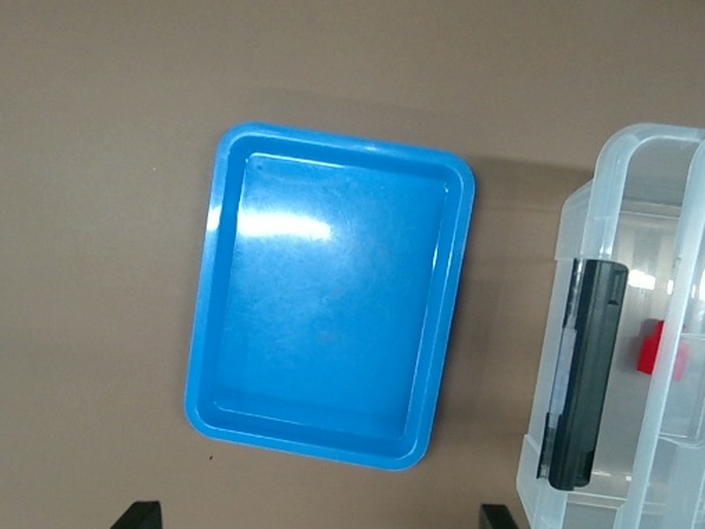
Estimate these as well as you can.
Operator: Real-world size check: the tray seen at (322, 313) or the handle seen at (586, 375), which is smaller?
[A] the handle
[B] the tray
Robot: [A] the handle
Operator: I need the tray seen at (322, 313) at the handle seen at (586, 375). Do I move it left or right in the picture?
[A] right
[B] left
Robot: [A] right
